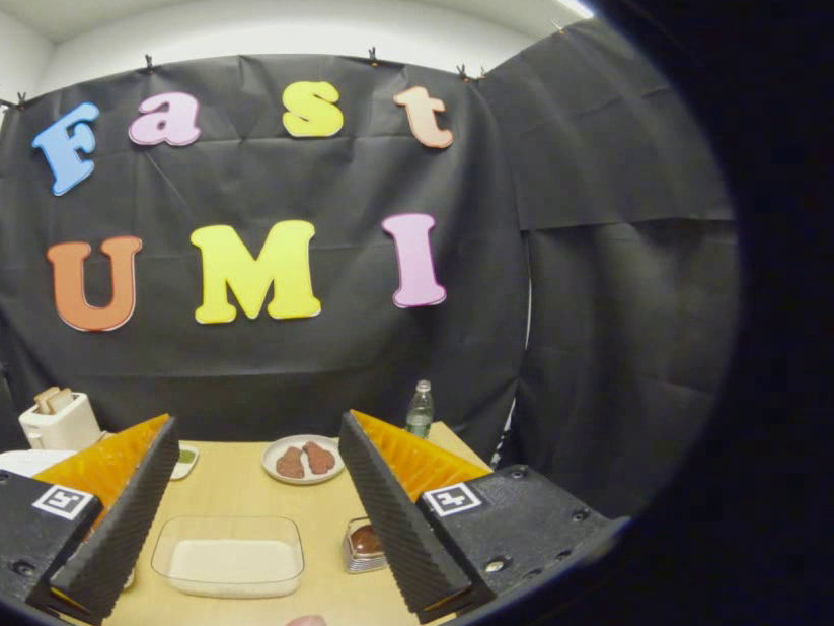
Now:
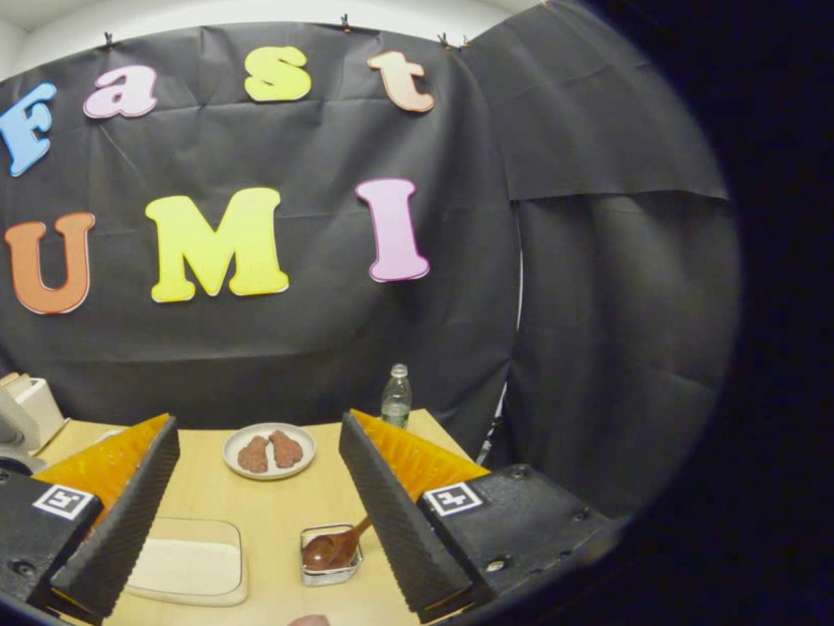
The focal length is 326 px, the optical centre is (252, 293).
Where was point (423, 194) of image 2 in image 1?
[441, 226]
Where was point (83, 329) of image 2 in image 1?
[125, 345]
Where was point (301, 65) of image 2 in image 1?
[334, 101]
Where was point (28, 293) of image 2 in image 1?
[71, 310]
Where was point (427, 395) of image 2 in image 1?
[444, 408]
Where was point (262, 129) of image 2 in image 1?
[299, 164]
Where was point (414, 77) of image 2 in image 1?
[436, 113]
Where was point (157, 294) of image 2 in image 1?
[200, 316]
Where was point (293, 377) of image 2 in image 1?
[323, 394]
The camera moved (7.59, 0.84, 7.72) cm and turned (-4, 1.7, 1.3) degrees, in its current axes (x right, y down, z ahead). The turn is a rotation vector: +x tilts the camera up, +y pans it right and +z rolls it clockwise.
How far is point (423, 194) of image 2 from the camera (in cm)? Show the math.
Same point in image 1: (441, 226)
Lens distortion: too large to triangulate
Depth ≈ 79.6 cm
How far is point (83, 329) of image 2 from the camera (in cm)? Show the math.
Same point in image 1: (125, 345)
Lens distortion: too large to triangulate
Depth ≈ 80.8 cm
